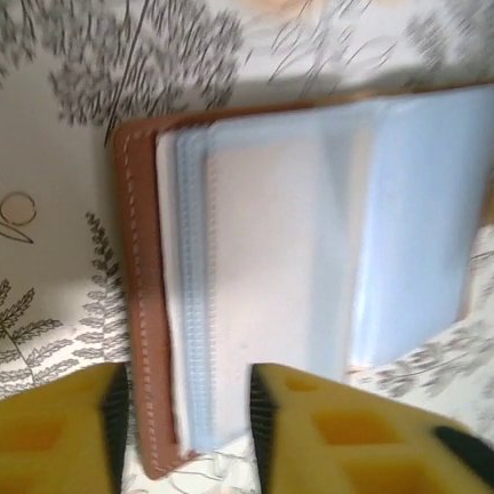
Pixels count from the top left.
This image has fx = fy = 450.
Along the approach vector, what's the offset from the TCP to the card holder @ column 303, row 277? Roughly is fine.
4 centimeters
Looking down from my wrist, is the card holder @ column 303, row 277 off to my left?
no
